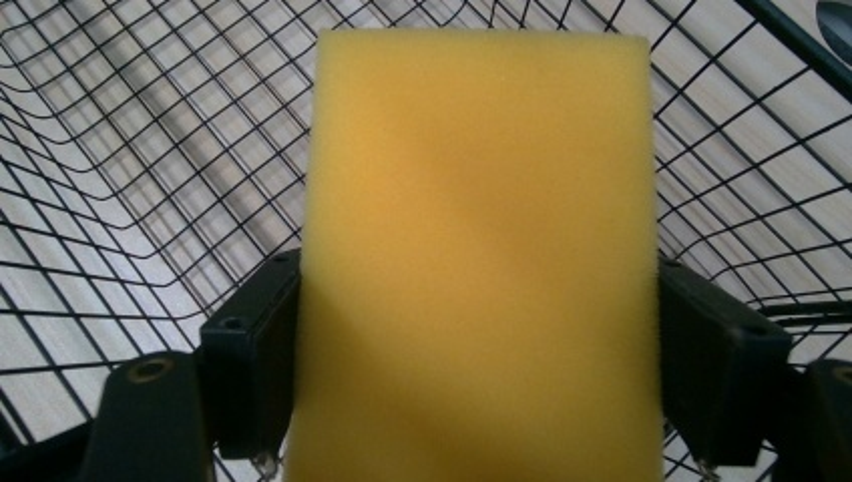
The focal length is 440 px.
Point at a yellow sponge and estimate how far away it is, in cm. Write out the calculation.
Position in the image: (477, 374)
Edge pixels: (304, 256), (654, 256)
Apparent span = 654 - 304 = 350 px
Physical span ≈ 6.4 cm
Depth = focal length · physical span / apparent span = 440 · 6.4 / 350 = 8.0 cm
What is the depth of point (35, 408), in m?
0.137
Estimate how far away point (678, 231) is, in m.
0.151
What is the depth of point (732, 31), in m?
0.168
